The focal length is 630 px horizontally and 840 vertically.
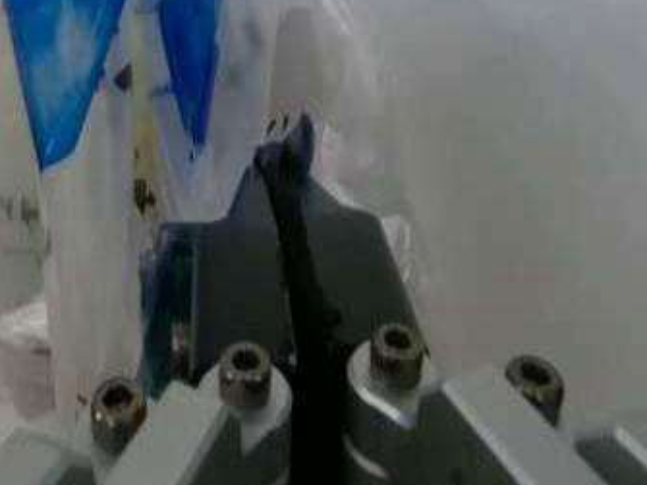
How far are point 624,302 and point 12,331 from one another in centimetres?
44.0

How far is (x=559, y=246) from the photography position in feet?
1.50

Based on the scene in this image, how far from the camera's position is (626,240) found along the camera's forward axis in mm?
453

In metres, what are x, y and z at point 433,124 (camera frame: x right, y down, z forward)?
(0.072, -0.060, 0.441)

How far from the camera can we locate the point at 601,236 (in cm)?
45.4

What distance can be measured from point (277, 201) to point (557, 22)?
0.34m

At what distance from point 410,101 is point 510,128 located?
0.215 feet

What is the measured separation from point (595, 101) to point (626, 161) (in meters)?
0.04

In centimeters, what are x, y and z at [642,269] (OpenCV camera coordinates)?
(20.6, 1.2, 45.8)

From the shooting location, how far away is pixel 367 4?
1.386ft

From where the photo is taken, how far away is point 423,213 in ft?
1.51

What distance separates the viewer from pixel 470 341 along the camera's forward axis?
1.587 feet

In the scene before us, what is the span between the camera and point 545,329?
0.48 meters

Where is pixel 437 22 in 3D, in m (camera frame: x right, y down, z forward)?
(0.072, -0.108, 0.423)

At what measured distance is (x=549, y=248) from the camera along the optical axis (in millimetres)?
459

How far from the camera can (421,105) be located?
0.44 meters

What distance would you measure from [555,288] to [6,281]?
0.40 metres
